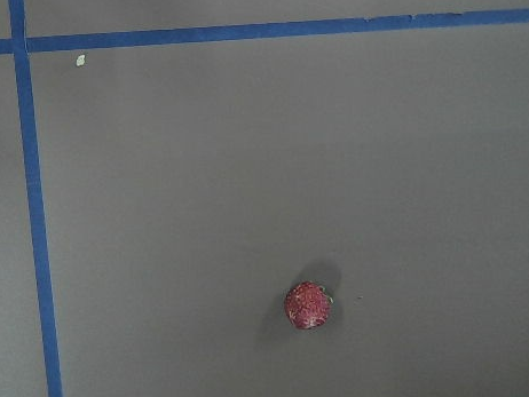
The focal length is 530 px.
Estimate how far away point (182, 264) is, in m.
0.374
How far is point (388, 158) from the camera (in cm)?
37.6
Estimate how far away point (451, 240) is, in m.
0.385
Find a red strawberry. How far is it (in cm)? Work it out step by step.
Position in the image: (308, 303)
Opposite edges: (290, 319), (325, 293)
Size in pixels = √((325 - 290)² + (319 - 293)²) = 44 px
True size ≈ 3.0 cm
Depth = focal length × true size / size in pixels = 530 × 3.0 / 44 = 36.1 cm
